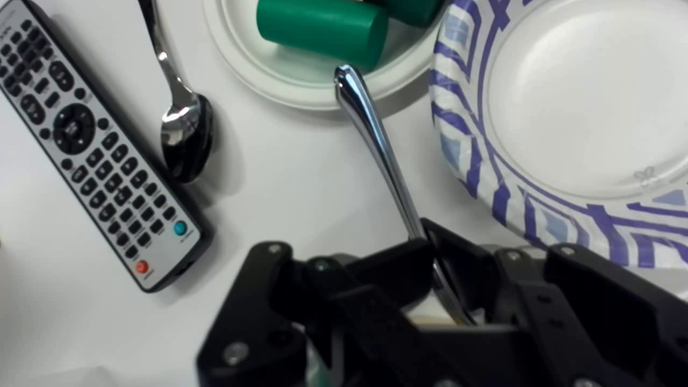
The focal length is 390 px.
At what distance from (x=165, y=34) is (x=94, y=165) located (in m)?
0.089

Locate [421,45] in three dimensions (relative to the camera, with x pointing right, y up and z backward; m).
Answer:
(0.035, 0.070, -0.187)

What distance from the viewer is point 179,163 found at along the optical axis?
0.212 meters

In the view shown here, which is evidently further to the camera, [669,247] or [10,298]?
[10,298]

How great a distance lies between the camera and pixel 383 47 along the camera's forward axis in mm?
199

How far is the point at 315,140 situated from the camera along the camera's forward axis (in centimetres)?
21.1

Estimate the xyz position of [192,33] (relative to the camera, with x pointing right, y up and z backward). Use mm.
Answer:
(-92, 95, -234)

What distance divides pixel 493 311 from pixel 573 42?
0.133 meters

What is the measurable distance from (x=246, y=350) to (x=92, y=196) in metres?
0.181

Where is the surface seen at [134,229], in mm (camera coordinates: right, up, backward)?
(-112, -18, -208)

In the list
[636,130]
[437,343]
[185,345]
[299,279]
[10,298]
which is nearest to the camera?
[437,343]

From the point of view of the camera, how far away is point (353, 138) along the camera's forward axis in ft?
0.676

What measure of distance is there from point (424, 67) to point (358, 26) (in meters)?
0.037

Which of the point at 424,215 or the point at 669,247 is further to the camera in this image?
the point at 424,215

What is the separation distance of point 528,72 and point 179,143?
0.588 ft

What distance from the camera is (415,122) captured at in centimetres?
19.8

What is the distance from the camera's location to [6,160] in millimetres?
261

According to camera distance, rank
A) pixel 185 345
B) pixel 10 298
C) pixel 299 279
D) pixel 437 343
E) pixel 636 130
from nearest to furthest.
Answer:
pixel 437 343
pixel 299 279
pixel 636 130
pixel 185 345
pixel 10 298

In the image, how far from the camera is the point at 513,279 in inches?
4.20

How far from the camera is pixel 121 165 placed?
8.34 inches

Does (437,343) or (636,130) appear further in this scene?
(636,130)

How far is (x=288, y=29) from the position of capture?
0.624 ft

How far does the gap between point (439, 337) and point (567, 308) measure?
30 millimetres
